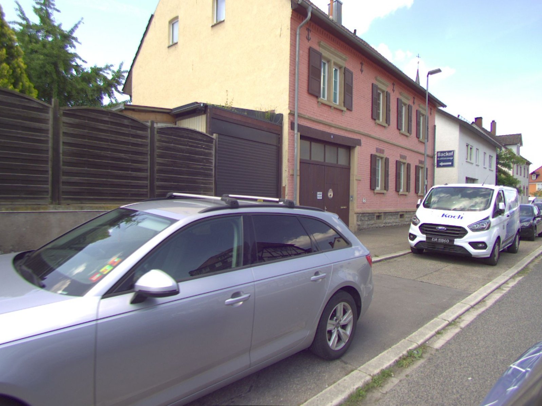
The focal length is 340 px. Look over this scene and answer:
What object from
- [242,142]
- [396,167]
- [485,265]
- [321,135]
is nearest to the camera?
[485,265]

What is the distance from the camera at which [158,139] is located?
723 centimetres

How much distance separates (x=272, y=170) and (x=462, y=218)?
17.3ft

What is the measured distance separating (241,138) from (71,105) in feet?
15.2

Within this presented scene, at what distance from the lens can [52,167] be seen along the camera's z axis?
559 centimetres

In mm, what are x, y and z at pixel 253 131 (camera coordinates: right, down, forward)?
(-523, -2033, 9926)

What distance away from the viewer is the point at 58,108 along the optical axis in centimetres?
561

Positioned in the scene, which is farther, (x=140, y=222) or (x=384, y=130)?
(x=384, y=130)

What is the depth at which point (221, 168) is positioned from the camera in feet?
29.3

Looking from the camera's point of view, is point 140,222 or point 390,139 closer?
point 140,222

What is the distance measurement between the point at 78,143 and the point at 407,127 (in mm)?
17029

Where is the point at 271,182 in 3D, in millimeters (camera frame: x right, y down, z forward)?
(-11, -633, 10531)

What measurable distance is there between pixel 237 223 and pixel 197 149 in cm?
563

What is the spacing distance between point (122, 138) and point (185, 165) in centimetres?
164

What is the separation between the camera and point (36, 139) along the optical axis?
539cm

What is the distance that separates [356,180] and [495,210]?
629 cm

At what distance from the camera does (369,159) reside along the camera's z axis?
49.9 feet

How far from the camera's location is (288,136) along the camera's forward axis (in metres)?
10.9

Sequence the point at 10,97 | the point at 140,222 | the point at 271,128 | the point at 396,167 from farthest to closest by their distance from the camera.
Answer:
1. the point at 396,167
2. the point at 271,128
3. the point at 10,97
4. the point at 140,222

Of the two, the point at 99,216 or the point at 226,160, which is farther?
the point at 226,160

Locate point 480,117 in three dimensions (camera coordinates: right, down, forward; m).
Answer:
(28.26, -11.20, 47.25)

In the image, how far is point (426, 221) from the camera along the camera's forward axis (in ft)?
28.8

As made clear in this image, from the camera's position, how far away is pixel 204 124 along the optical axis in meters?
8.76
